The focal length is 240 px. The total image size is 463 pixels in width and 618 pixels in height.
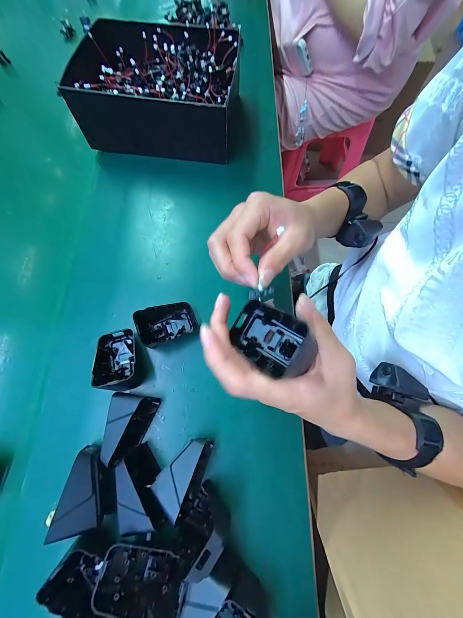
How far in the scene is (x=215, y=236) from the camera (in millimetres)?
207

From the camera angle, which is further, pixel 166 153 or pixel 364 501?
pixel 166 153

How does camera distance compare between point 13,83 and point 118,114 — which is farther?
point 13,83

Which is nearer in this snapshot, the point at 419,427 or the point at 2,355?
the point at 419,427

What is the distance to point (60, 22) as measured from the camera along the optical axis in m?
0.567

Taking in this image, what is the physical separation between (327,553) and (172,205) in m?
0.463

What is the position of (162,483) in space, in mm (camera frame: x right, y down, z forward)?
(-65, 164, 220)

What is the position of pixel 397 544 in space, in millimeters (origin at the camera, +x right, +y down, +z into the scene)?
(169, 240, 240)

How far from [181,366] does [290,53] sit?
83.3cm

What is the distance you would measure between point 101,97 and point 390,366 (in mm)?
513

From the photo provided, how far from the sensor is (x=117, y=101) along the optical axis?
1.080 ft

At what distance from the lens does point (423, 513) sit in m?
0.262

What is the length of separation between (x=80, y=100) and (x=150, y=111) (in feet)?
0.338

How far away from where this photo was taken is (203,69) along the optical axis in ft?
1.162

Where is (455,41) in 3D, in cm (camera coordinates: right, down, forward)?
(156.4, -186.3, 164.3)

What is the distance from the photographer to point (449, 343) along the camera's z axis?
247mm

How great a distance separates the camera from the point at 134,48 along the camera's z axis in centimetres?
40.3

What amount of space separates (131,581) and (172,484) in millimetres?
83

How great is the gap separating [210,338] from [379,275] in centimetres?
26.6

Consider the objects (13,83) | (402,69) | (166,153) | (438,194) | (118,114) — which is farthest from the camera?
(402,69)

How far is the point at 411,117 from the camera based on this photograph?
261 mm

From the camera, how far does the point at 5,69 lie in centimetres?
54.4

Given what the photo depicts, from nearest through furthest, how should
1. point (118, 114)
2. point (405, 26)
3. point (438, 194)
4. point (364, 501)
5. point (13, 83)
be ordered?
1. point (438, 194)
2. point (364, 501)
3. point (118, 114)
4. point (405, 26)
5. point (13, 83)
